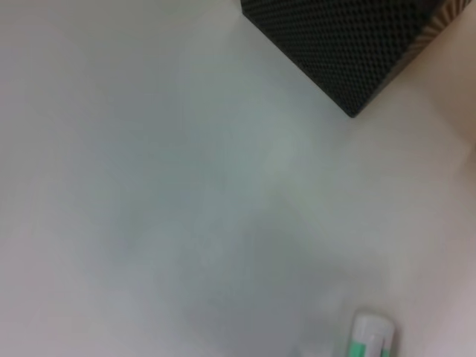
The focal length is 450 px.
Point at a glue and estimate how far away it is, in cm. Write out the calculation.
Location: (369, 338)
Edge pixels: (351, 332), (394, 340)
Apparent span = √((394 - 351)² + (340 - 332)²) = 44 px
True span ≈ 1.8 cm
Depth = focal length × true span / apparent span = 450 × 1.8 / 44 = 18.4 cm
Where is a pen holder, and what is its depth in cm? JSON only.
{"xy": [335, 45], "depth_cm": 15.5}
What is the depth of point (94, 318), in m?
0.20
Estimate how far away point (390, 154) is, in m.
0.20
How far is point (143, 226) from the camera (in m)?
0.20
